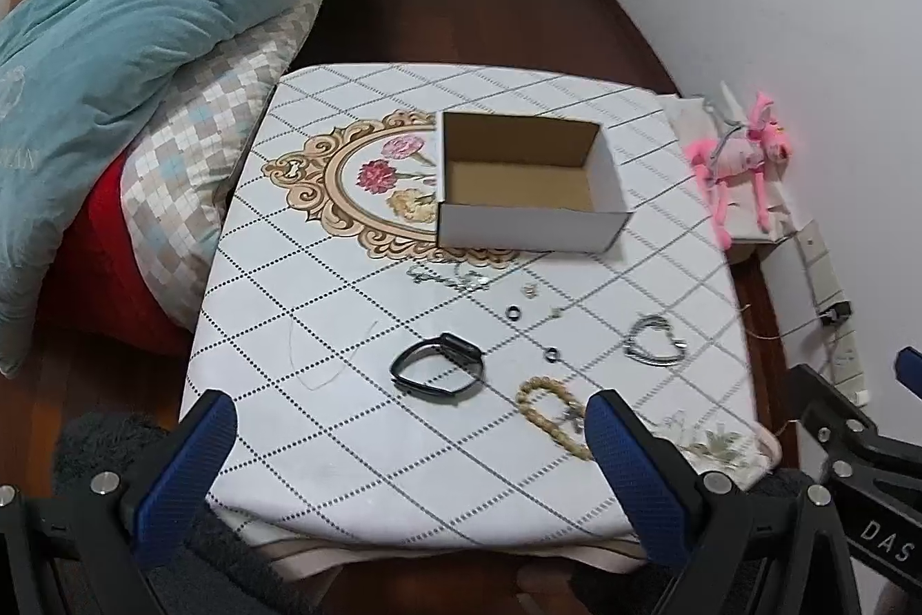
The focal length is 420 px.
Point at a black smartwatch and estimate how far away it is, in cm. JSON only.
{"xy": [452, 346], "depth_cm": 33.1}
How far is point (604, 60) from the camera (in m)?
1.297
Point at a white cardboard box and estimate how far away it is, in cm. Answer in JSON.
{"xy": [532, 184], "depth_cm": 44.1}
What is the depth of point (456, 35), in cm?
134.5
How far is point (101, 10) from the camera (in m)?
0.358
